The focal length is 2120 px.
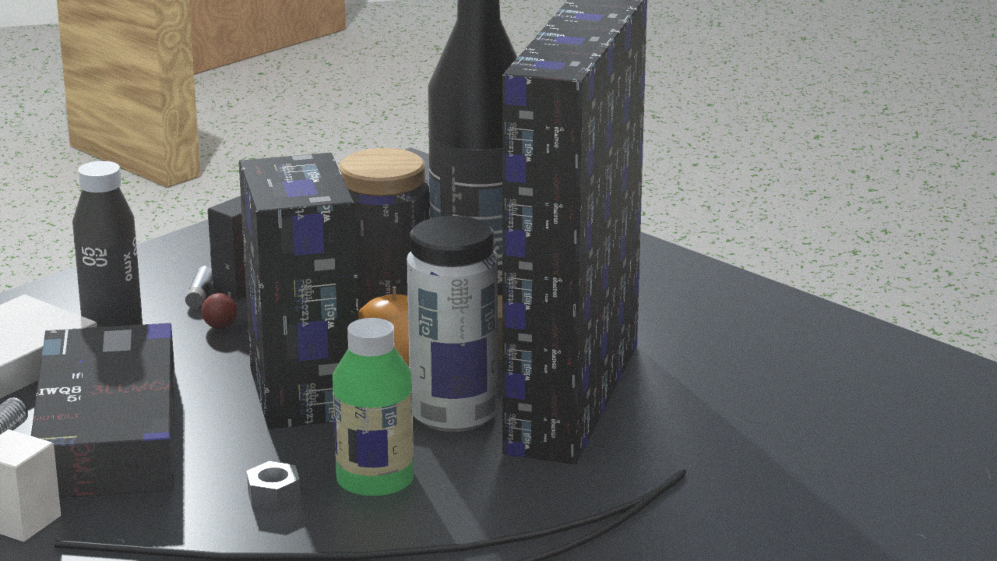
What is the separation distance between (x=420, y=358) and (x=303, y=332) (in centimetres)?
8.2

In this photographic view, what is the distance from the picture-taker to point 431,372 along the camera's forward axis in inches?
57.16

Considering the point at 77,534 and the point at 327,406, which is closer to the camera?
the point at 77,534

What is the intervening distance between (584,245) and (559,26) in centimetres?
15.4

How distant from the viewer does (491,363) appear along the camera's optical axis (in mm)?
1461

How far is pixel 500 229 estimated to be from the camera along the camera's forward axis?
5.192 feet

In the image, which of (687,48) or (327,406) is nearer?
(327,406)

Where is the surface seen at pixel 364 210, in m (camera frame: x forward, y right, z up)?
(1.586, -0.100, 0.052)

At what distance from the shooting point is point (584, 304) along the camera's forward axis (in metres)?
1.397

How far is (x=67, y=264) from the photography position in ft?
11.967

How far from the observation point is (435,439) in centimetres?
146.4

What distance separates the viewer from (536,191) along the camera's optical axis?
1356 millimetres

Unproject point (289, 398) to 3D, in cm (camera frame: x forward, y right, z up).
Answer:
(147.1, -14.5, -8.2)

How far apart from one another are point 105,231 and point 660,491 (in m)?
0.465

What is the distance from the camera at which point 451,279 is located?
1.419 meters

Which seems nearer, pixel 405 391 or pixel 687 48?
pixel 405 391

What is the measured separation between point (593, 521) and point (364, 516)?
0.484ft

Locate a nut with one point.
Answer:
(273, 486)
